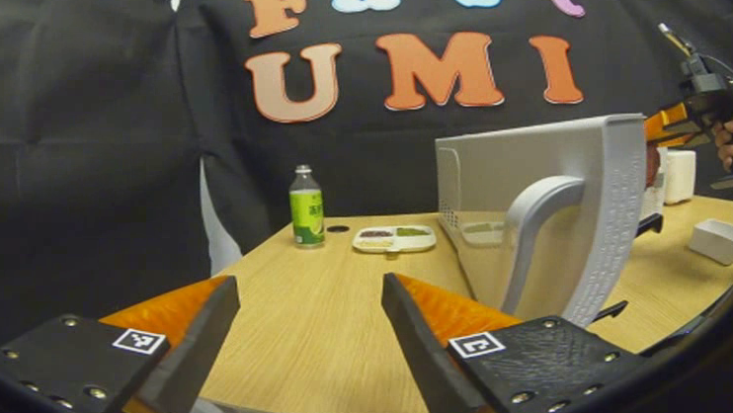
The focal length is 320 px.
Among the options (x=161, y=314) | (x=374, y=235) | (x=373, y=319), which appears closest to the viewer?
(x=161, y=314)

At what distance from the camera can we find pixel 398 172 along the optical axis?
0.957 m

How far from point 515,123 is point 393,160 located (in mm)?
423

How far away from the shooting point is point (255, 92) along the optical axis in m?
0.935

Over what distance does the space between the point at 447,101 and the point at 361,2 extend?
0.479 m

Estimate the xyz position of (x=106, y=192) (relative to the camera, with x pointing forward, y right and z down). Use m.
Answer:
(0.610, -0.659, -0.013)

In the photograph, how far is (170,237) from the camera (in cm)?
86.4

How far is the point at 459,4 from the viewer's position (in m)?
0.830

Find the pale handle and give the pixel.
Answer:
[522, 225]

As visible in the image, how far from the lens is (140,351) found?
0.066 meters

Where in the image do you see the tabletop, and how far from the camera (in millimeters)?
[314,309], 401 millimeters

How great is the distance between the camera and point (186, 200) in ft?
3.134

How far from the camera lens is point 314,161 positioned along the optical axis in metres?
0.969

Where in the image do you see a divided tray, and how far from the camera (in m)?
(393,238), 0.675 m

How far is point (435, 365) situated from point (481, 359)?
15 millimetres

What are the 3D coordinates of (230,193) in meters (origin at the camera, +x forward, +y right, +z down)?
(1.018, -0.466, -0.043)

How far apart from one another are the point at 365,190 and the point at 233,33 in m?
0.789

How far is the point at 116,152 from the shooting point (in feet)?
2.117

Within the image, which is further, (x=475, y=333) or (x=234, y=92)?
(x=234, y=92)
